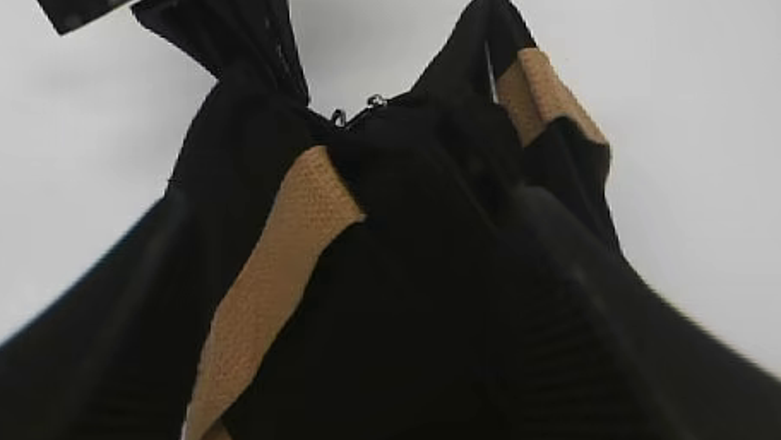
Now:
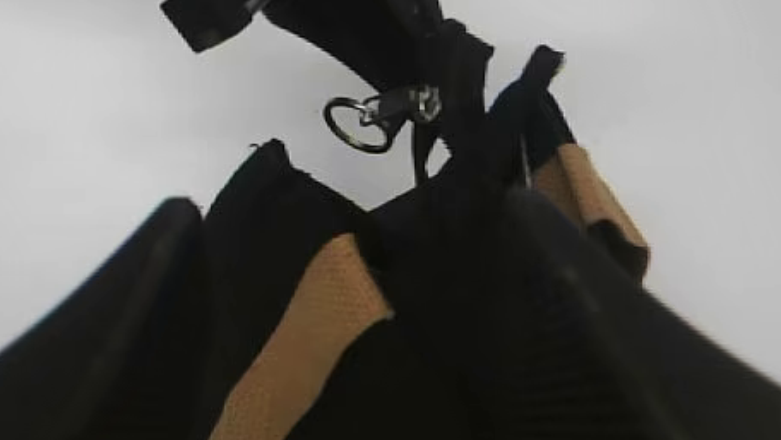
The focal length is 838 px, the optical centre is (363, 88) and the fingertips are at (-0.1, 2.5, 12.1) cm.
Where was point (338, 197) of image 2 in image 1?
[311, 114]
